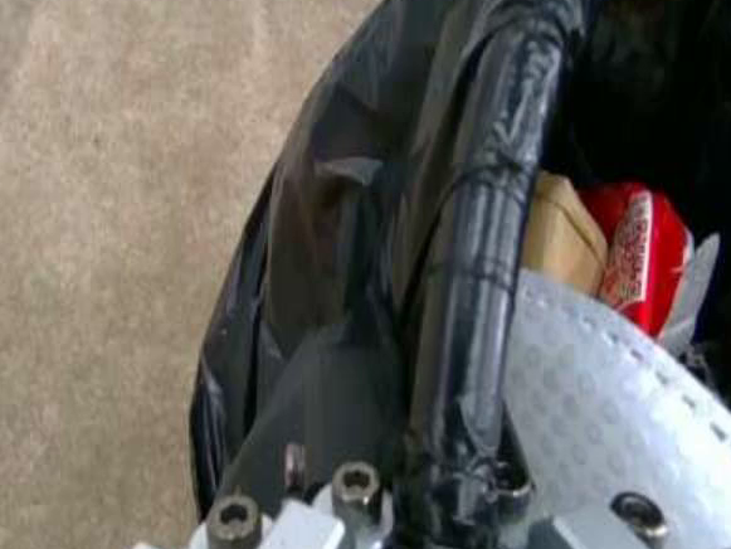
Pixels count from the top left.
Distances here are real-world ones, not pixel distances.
[INFO] the spot at pixel x=100, y=149–the spot at pixel x=673, y=23 distance: 548 millimetres
[INFO] the spot at pixel x=278, y=33 vs the spot at pixel x=673, y=23 closest: the spot at pixel x=673, y=23
[INFO] Euclidean the spot at pixel x=208, y=203–the spot at pixel x=144, y=25: 208 millimetres
[INFO] the spot at pixel x=100, y=149 distance to camera: 609 millimetres
[INFO] depth at the spot at pixel x=144, y=25: 713 millimetres
[INFO] the spot at pixel x=346, y=19 depth: 846 millimetres
